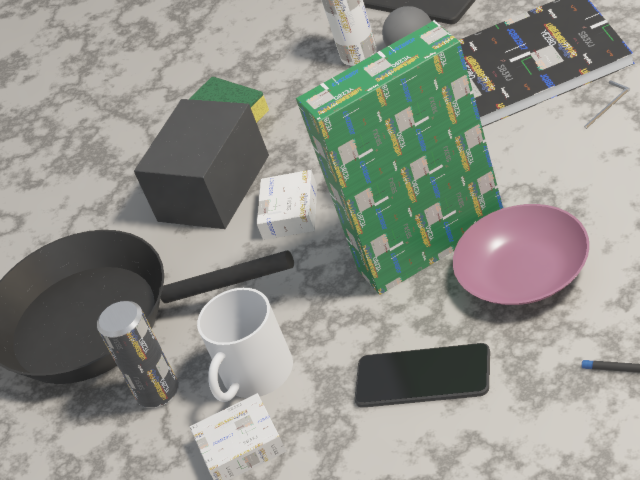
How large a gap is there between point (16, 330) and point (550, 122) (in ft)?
2.37

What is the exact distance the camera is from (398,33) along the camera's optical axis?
2.11m

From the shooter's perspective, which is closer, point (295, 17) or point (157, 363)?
point (157, 363)

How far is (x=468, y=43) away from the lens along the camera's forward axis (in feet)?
6.94

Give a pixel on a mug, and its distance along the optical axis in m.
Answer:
(250, 355), 1.743 m

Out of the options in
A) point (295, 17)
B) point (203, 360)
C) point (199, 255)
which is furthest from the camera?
point (295, 17)

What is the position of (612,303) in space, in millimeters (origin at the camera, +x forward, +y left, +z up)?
(1746, -325, -70)

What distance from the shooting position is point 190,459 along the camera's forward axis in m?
1.75

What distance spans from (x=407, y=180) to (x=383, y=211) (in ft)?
0.15

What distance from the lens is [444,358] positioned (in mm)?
1743

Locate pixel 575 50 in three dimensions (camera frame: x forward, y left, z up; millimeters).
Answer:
(2044, -332, 246)

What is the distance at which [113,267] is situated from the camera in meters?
2.01

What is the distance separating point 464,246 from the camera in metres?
1.83

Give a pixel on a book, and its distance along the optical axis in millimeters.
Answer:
(540,57), 2053 millimeters

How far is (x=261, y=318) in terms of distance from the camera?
181.2cm

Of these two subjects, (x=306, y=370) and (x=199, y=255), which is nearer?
(x=306, y=370)

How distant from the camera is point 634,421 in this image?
63.94 inches

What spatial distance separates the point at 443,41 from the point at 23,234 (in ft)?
2.29

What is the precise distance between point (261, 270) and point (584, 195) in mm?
396
